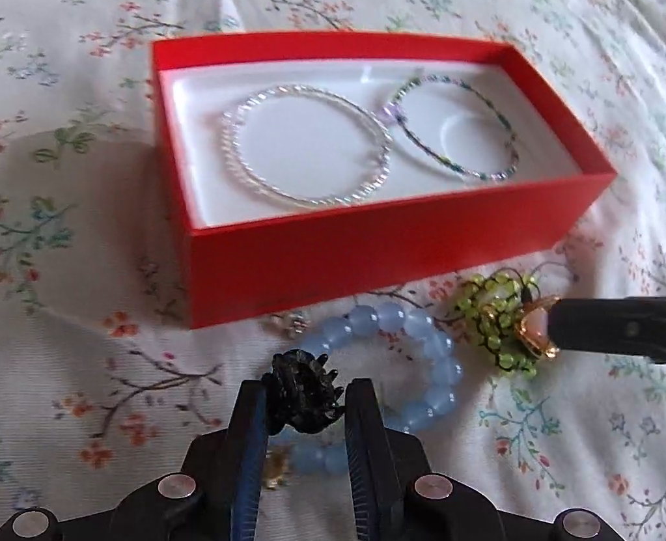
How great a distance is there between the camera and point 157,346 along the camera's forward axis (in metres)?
0.15

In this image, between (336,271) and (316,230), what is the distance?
0.098 feet

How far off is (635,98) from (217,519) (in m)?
0.42

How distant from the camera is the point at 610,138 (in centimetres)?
28.5

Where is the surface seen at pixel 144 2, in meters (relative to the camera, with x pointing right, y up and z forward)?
(-0.113, 0.163, 0.237)

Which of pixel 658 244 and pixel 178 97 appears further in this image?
pixel 658 244

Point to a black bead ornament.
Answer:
(302, 391)

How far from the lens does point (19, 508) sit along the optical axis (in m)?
0.11

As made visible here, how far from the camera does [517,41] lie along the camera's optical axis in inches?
12.28

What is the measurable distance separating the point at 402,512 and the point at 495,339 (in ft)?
0.41

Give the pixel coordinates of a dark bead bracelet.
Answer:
(454, 127)

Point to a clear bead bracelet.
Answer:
[304,144]

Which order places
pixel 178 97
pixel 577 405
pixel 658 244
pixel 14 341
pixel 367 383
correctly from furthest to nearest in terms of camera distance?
pixel 658 244 > pixel 577 405 > pixel 178 97 > pixel 14 341 > pixel 367 383

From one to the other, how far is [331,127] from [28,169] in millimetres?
130

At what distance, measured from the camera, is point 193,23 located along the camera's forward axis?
236 mm

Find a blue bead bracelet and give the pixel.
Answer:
[415,346]

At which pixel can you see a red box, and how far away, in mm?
(376,252), 157 mm

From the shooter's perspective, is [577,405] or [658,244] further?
[658,244]

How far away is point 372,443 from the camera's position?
0.294 feet

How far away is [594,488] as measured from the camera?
0.16m

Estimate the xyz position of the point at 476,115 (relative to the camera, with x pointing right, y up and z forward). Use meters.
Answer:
(0.068, 0.072, 0.205)

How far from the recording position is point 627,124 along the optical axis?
30.0 cm

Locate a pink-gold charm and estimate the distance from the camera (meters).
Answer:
[536,327], 0.184 meters
